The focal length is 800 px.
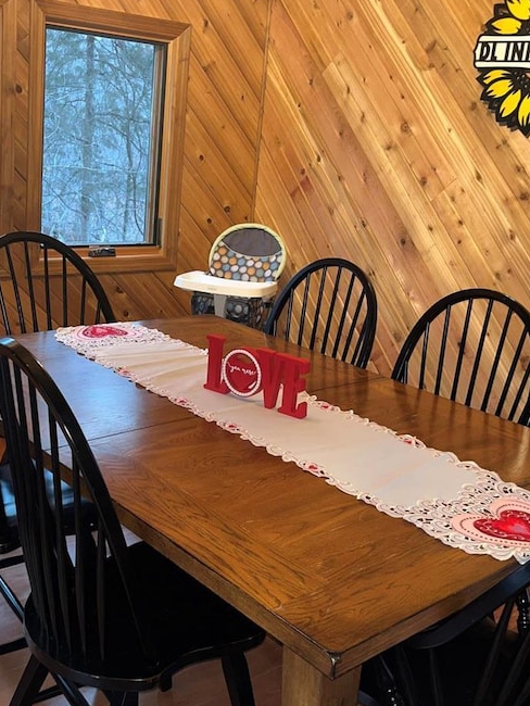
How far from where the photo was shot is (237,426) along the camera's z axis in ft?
6.42

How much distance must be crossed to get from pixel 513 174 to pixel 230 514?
239 centimetres

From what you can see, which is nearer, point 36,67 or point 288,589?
point 288,589

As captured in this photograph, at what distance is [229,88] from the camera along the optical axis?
4188 mm

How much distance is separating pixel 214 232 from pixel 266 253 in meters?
0.38

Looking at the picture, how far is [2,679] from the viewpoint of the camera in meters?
2.18

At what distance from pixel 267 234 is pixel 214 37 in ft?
3.39

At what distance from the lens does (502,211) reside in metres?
3.41

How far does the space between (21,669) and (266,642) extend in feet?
2.39

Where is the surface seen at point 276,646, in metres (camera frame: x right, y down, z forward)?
(0.03, 0.89, 2.45)

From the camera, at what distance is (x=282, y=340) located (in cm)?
283

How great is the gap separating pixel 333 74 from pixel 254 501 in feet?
9.75

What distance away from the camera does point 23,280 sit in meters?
3.67

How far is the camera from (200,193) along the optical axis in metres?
4.22

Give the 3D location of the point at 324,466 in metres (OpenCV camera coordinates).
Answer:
(0.13, 0.25, 1.75)

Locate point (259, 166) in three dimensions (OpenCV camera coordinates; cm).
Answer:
(-3, -103, 443)

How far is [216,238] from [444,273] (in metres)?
1.28

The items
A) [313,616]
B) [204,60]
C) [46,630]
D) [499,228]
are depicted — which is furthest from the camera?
[204,60]

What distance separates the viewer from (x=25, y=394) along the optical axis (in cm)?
207

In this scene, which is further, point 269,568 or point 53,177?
point 53,177

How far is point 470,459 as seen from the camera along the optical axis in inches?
73.4

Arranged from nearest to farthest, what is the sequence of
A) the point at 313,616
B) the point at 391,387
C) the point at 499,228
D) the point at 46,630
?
the point at 313,616, the point at 46,630, the point at 391,387, the point at 499,228

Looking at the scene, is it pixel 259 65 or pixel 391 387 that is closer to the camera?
pixel 391 387
